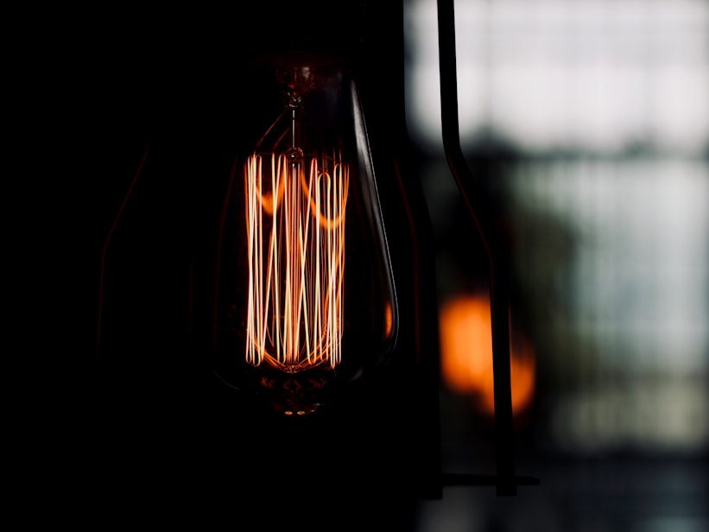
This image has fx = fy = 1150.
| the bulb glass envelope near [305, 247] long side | 0.113 metres |
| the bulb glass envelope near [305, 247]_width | 0.052 metres |
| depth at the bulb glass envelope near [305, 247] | 0.364 metres |
